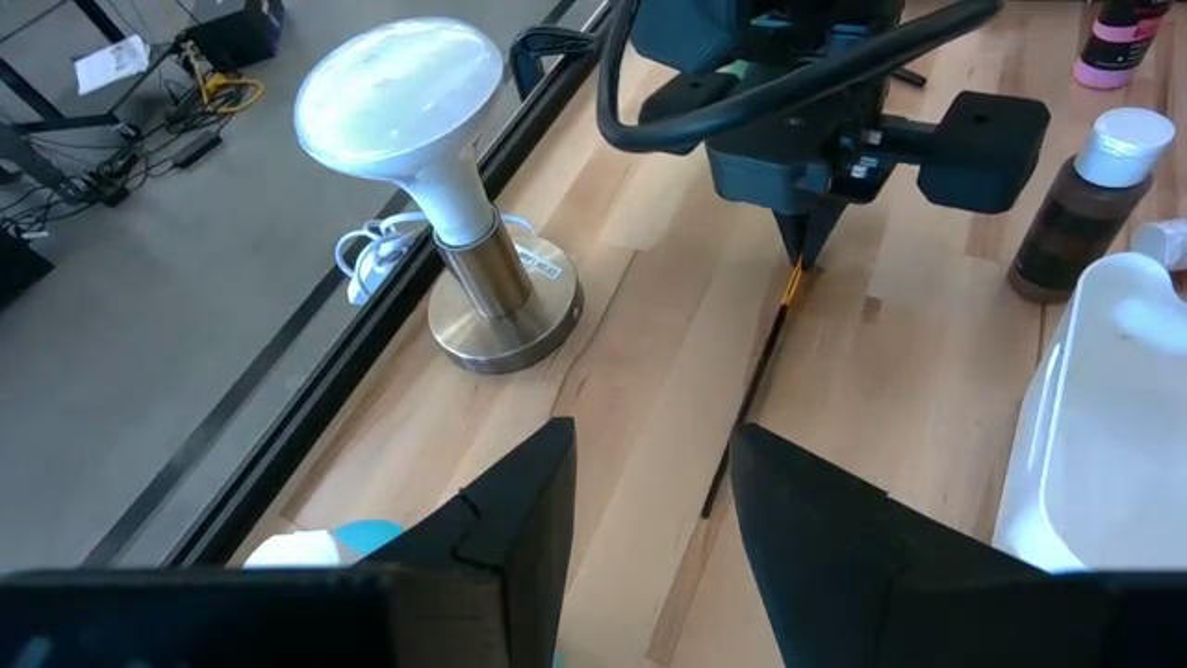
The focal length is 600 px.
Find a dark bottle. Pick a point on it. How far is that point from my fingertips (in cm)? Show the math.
Where the fingertips would meet: at (654, 444), depth ≈ 11.0 cm
Dark bottle: at (1102, 179), depth ≈ 25.6 cm
Ahead = object depth − fingertip depth = 25.6 − 11.0 = 14.6 cm
Right of the fingertips ≈ 20.7 cm
Down from the fingertips ≈ -8.8 cm
Distance = √(ahead² + right² + down²) = √(14.6² + 20.7² + (-8.8)²) = 26.8 cm
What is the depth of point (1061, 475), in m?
0.262
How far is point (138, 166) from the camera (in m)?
2.291
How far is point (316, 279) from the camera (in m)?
1.717
